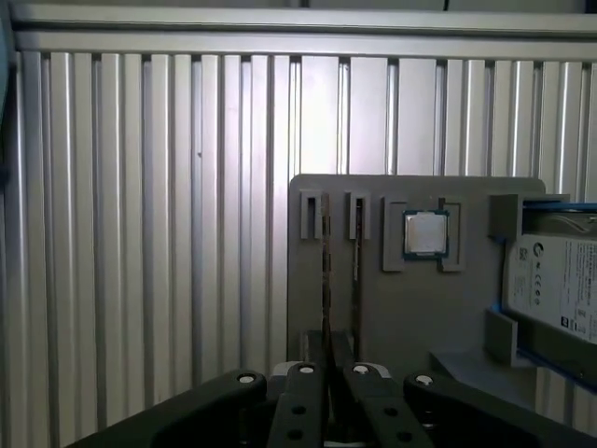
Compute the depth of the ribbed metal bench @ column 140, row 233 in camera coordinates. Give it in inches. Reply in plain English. 11.6 inches, roughly.
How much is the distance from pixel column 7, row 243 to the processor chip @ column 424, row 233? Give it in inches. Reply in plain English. I get 13.0 inches.
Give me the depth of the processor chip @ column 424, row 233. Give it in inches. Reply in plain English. That's 11.0 inches.
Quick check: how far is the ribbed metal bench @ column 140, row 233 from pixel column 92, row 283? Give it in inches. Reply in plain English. Straight line: 2.2 inches.
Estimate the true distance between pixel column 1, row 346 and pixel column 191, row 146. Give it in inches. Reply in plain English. That's roughly 8.9 inches.
